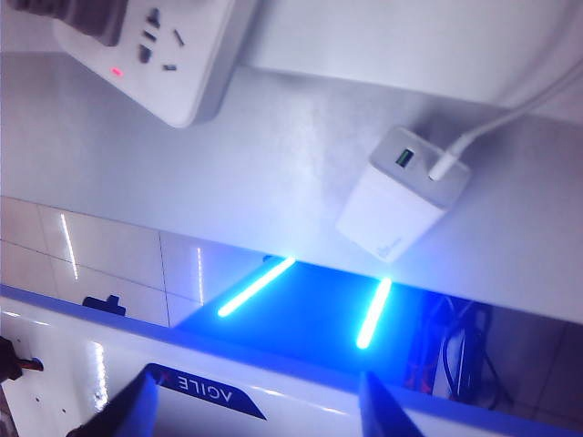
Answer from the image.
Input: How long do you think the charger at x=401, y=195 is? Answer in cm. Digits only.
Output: 6.9
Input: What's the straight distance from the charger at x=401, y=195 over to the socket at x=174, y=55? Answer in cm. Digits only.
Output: 12.3
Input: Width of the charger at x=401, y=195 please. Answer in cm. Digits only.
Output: 4.1
